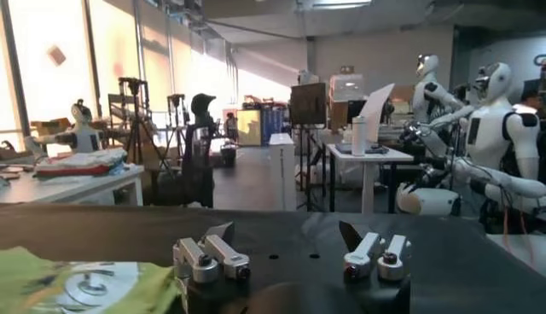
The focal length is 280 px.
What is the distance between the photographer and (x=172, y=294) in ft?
1.168

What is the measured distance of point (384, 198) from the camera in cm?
327.6

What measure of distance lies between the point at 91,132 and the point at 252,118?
4918mm

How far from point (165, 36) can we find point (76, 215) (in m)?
6.510

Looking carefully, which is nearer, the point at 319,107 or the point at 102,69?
the point at 319,107

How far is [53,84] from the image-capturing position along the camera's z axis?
3.899 metres

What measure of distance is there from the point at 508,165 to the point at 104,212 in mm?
1954

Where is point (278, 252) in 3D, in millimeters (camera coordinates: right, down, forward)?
(8, 159, 492)

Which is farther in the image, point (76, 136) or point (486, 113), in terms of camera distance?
point (76, 136)

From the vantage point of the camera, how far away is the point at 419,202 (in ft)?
8.335

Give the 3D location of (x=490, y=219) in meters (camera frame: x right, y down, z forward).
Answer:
(1.374, 0.366, 1.765)

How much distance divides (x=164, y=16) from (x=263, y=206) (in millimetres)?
5327

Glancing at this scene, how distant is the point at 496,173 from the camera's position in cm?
139.6

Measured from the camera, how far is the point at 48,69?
3.826 meters

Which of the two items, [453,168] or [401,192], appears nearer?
[453,168]

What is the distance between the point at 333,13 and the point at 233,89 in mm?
2967

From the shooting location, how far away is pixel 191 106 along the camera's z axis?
203.0cm

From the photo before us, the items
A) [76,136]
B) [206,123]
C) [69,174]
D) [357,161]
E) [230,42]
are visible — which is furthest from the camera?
[230,42]

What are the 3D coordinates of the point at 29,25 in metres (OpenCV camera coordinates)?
(-3.140, -1.752, 3.585)

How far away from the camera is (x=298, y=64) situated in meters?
7.321

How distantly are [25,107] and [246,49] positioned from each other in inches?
193.41

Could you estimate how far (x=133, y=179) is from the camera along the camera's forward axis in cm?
131.2

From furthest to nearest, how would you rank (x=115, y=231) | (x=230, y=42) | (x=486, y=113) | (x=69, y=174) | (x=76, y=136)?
1. (x=230, y=42)
2. (x=76, y=136)
3. (x=486, y=113)
4. (x=69, y=174)
5. (x=115, y=231)
